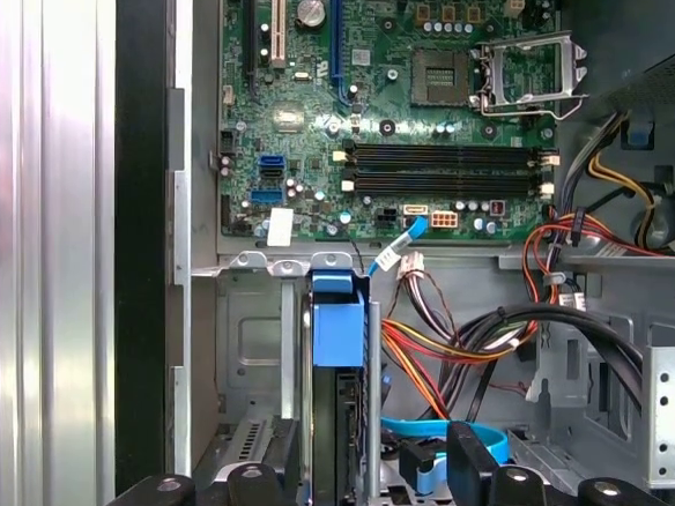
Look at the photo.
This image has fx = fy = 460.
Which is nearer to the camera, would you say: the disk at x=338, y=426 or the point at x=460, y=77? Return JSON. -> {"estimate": "disk at x=338, y=426"}
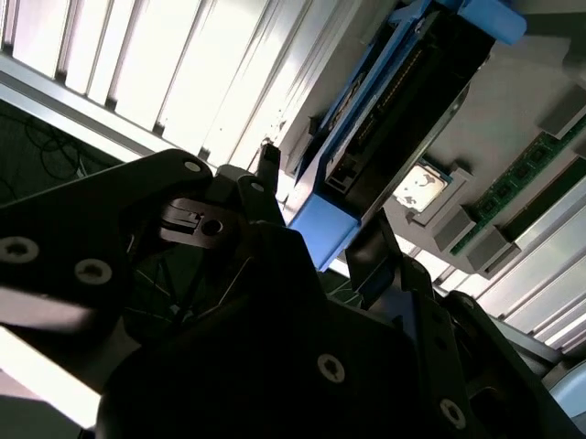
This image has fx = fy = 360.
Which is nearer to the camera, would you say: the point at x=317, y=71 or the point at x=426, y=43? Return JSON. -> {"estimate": "point at x=426, y=43"}
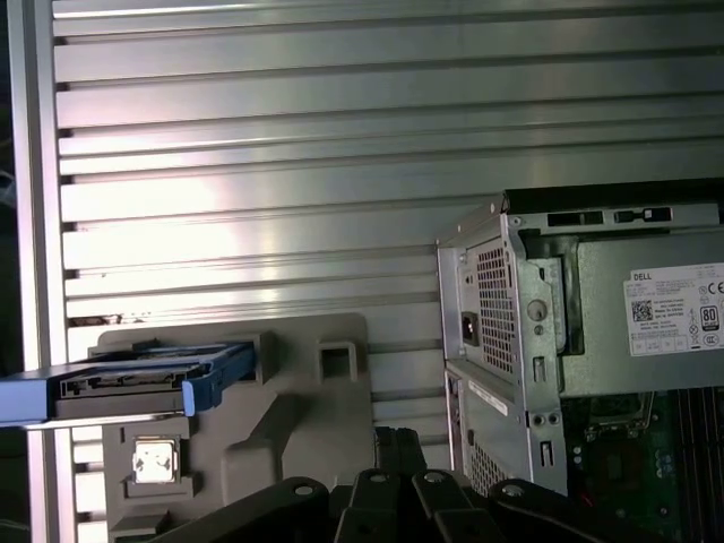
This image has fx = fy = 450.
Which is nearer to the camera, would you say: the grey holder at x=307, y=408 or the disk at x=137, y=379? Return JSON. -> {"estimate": "disk"}
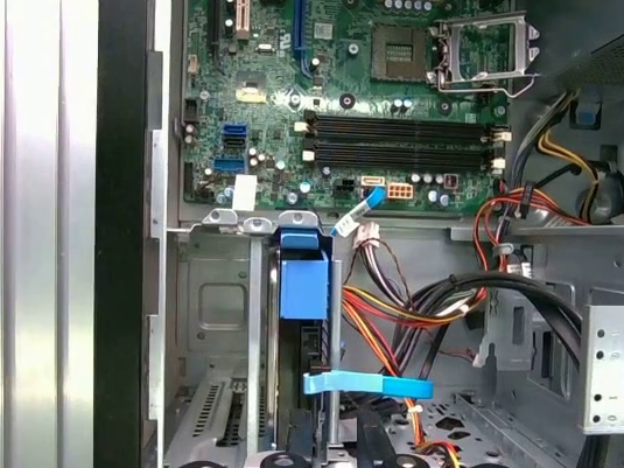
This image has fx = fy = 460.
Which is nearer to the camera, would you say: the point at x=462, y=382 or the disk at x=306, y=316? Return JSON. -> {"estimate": "disk at x=306, y=316"}
